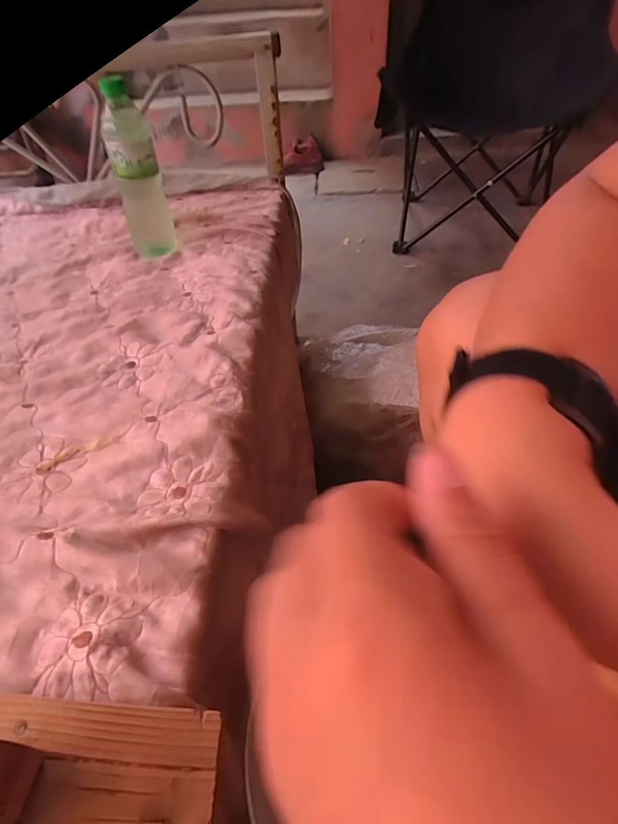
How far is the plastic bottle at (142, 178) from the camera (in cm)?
61.7
